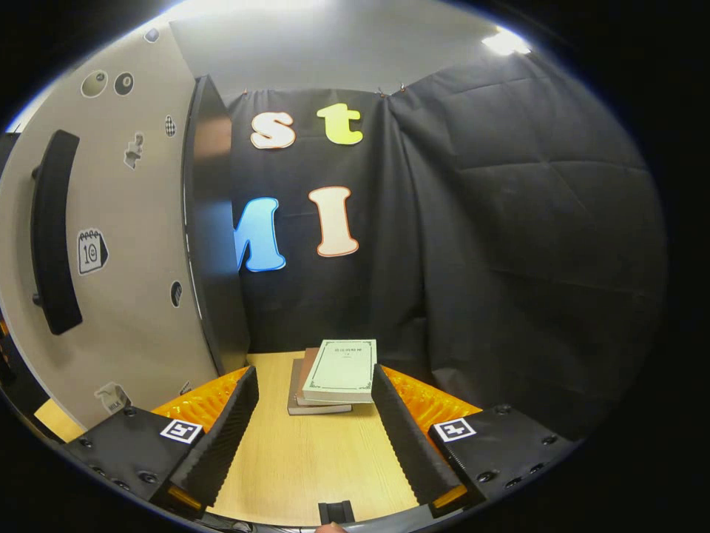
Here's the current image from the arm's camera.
- Find the distance between point (282, 252) and the camera. Give it in inches. Format: JSON
- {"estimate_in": 33.1}
- Find the distance between point (339, 125) and the camera. Give it in inches. Format: JSON
- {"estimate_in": 34.4}
- Find the distance between point (362, 423) and the camera. Give it in inches. Format: JSON
- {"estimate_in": 17.3}
- Find the distance between point (222, 153) and the camera. Give it in inches. Format: JSON
- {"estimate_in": 20.6}
- Find the distance between point (407, 386) and the camera. Give it in inches. Format: JSON
- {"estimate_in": 4.6}
- Find the distance between point (115, 331) and the camera. Give it in inches. Format: JSON
- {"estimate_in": 5.8}
- How far from the camera would you say point (266, 249) is in inches? Format: JSON
- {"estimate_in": 32.1}
- What distance is there between point (407, 386) and point (222, 153) in inches? Format: JSON
- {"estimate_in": 28.4}
